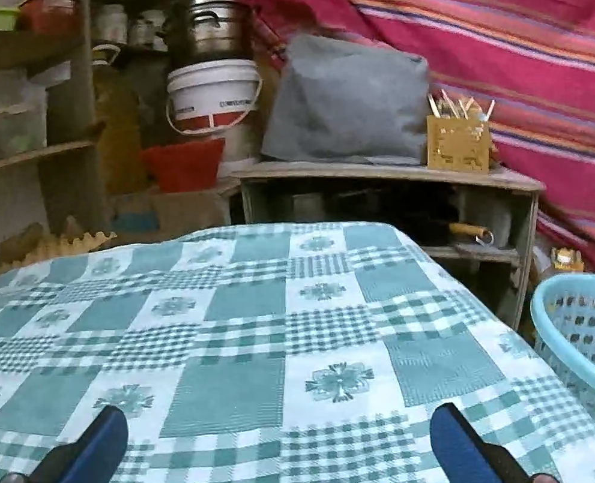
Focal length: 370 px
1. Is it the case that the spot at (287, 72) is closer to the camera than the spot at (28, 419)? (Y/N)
N
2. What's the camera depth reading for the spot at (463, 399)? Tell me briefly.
21.3cm from the camera.
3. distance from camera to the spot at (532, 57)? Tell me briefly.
About 93.4cm from the camera.
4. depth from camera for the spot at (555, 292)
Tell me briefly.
Depth: 32.9cm.
